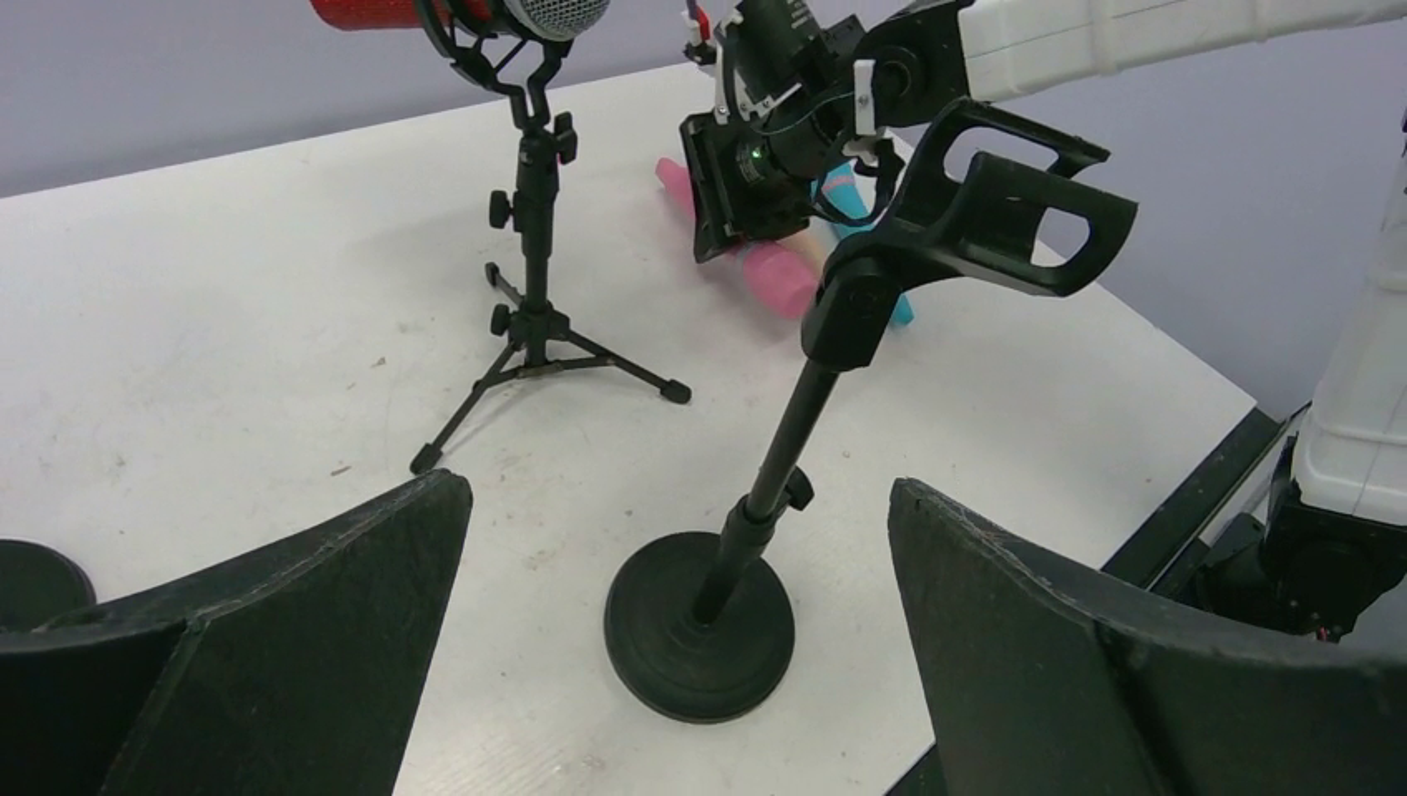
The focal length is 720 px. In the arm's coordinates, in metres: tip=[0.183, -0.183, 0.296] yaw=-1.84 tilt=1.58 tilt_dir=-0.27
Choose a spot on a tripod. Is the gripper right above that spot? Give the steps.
Tripod: pixel (530, 322)
Spot straight below the gripper: (576, 789)
Offset right in the image ≈ -0.066 m
Offset up in the image ≈ 0.262 m
Image right, in the arm's axes = (cos(yaw), sin(yaw)) = (cos(-1.84), sin(-1.84)) = (-0.266, -0.964)
Image up, in the arm's axes = (-sin(yaw), cos(yaw)) = (0.964, -0.266)
Move = offset right × image right + offset up × image up = -0.066 × (-0.266, -0.964) + 0.262 × (0.964, -0.266) = (0.270, -0.006) m
New position = tip + move = (0.183, -0.183) + (0.270, -0.006) = (0.453, -0.189) m
Distance to move = √(0.270² + (-0.006)²) = 0.270 m
Lined up (within 0.02 m)? 0.270 ≥ 0.02, so no
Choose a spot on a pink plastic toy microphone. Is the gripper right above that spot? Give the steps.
Pink plastic toy microphone: pixel (778, 277)
Spot straight below the gripper: (576, 789)
Offset right in the image ≈ 0.111 m
Offset up in the image ≈ 0.356 m
Image right, in the arm's axes = (cos(yaw), sin(yaw)) = (cos(-1.84), sin(-1.84)) = (-0.266, -0.964)
Image up, in the arm's axes = (-sin(yaw), cos(yaw)) = (0.964, -0.266)
Move = offset right × image right + offset up × image up = 0.111 × (-0.266, -0.964) + 0.356 × (0.964, -0.266) = (0.314, -0.202) m
New position = tip + move = (0.183, -0.183) + (0.314, -0.202) = (0.497, -0.385) m
Distance to move = √(0.314² + (-0.202)²) = 0.373 m
Lined up (within 0.02 m)? 0.373 ≥ 0.02, so no
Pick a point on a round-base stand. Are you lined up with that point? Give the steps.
Round-base stand: pixel (701, 670)
Spot straight below the gripper: (576, 789)
Offset right in the image ≈ 0.062 m
Offset up in the image ≈ 0.062 m
Image right, in the arm's axes = (cos(yaw), sin(yaw)) = (cos(-1.84), sin(-1.84)) = (-0.266, -0.964)
Image up, in the arm's axes = (-sin(yaw), cos(yaw)) = (0.964, -0.266)
Move = offset right × image right + offset up × image up = 0.062 × (-0.266, -0.964) + 0.062 × (0.964, -0.266) = (0.043, -0.076) m
New position = tip + move = (0.183, -0.183) + (0.043, -0.076) = (0.226, -0.259) m
Distance to move = √(0.043² + (-0.076)²) = 0.087 m
Lined up (within 0.02 m)? 0.087 ≥ 0.02, so no
